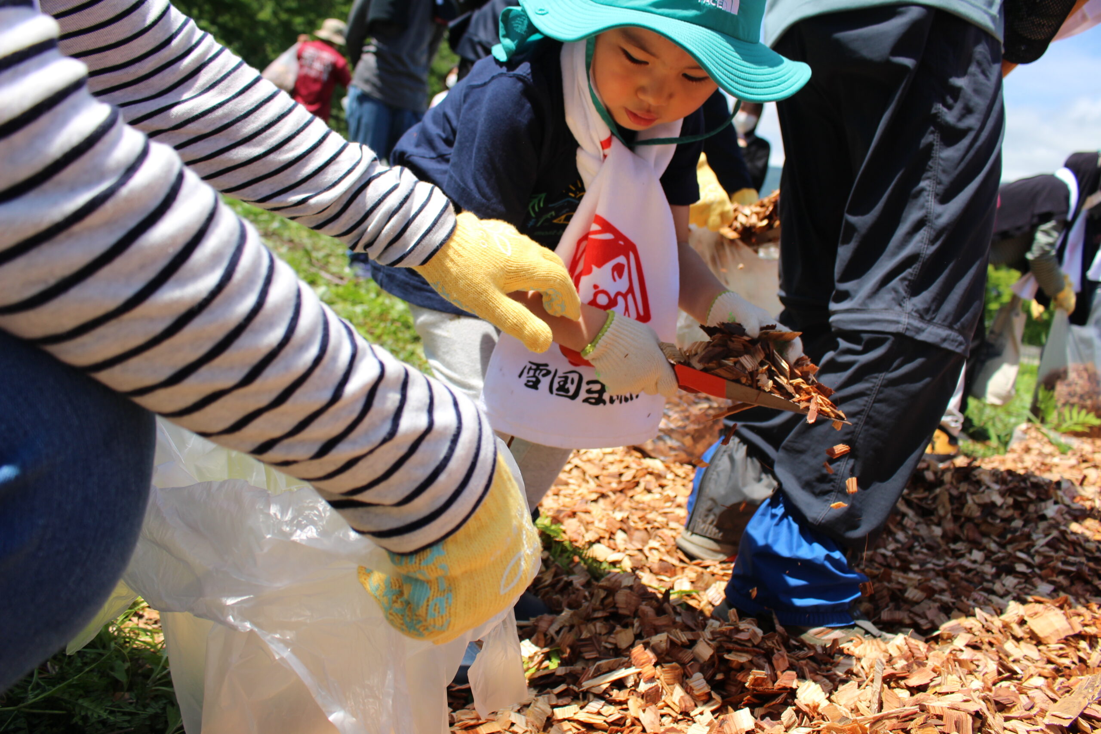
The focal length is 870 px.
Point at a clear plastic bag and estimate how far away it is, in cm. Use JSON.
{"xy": [733, 276], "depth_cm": 137.7}
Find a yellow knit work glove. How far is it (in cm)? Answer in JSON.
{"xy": [462, 570], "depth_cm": 53.4}
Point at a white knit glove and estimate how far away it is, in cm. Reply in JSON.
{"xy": [749, 319], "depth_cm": 91.9}
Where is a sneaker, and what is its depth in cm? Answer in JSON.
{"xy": [844, 632], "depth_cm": 90.7}
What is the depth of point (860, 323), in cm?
89.2
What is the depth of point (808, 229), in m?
1.05
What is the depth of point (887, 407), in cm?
87.9
